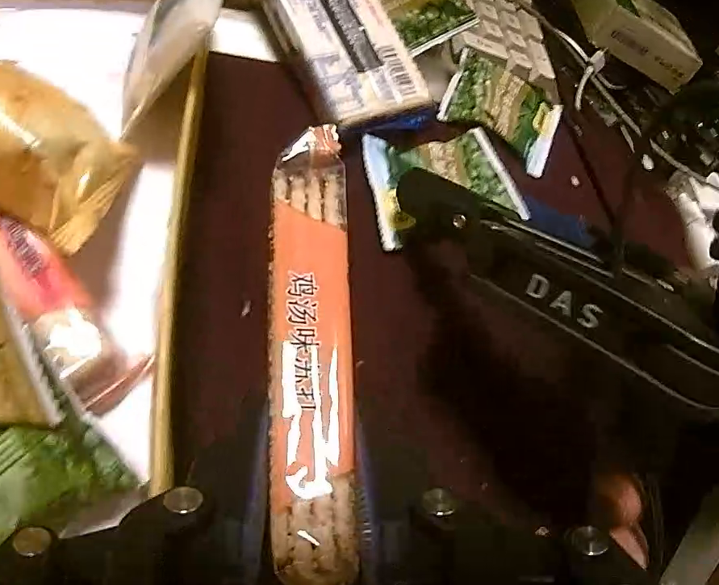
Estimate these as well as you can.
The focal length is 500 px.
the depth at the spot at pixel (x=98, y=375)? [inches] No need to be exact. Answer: 5 inches.
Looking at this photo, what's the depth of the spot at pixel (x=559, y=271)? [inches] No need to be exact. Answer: 4 inches.
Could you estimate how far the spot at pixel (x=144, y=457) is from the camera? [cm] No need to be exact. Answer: 14 centimetres.
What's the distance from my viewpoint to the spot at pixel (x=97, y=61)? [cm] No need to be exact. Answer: 18 centimetres.
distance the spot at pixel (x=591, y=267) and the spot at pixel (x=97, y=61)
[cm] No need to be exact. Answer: 21 centimetres.
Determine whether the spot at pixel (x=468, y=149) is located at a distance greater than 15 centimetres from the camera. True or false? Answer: True.
